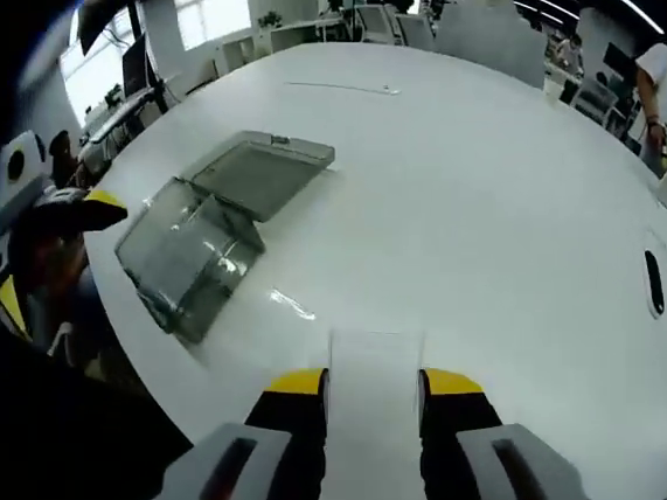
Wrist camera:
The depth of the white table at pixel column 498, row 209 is 22 cm.
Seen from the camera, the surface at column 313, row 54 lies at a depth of 72 cm.
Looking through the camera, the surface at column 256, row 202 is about 23 cm away.
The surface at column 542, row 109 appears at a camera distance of 41 cm.
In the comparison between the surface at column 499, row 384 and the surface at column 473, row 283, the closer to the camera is the surface at column 499, row 384.
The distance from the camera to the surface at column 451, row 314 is 17 cm.
